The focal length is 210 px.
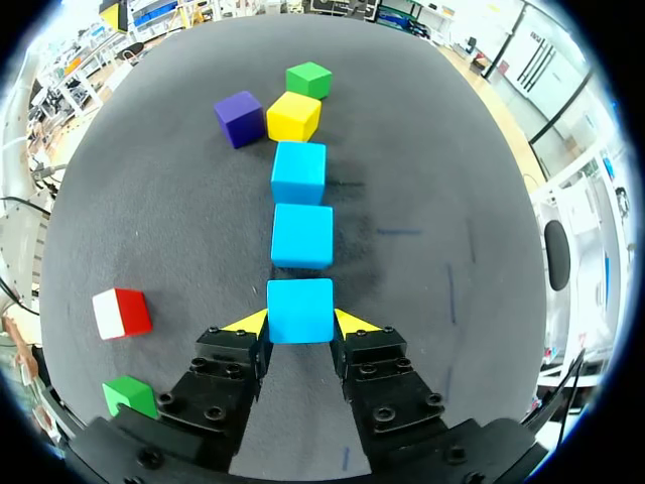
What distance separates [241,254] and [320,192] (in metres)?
0.062

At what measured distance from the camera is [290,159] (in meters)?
0.117

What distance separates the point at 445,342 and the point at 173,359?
192 millimetres

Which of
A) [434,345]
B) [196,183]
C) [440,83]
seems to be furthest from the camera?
[440,83]

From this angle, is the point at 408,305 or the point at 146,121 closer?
the point at 408,305

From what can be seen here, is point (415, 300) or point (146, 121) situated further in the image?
point (146, 121)

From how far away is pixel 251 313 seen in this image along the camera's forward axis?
11.9 cm

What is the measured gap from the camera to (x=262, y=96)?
6.84 inches

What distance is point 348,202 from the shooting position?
5.68 inches

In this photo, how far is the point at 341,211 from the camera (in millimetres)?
142

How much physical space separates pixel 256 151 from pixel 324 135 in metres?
0.056

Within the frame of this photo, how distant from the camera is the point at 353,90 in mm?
186

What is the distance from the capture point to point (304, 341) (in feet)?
0.286

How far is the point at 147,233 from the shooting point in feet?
0.416

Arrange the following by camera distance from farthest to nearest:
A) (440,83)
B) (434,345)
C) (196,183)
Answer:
(440,83), (196,183), (434,345)

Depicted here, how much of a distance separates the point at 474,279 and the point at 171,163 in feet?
0.884

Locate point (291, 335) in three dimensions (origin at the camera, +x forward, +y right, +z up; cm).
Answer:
(8.8, -0.8, -4.5)

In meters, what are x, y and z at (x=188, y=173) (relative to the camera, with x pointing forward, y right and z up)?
(0.143, -0.094, 0.048)

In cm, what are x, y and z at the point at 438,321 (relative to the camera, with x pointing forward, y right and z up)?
(12.3, 9.3, -6.2)

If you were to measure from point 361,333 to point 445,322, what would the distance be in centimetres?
9.9

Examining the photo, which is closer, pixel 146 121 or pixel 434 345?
pixel 434 345

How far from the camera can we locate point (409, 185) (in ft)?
0.504

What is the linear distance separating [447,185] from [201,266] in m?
0.208
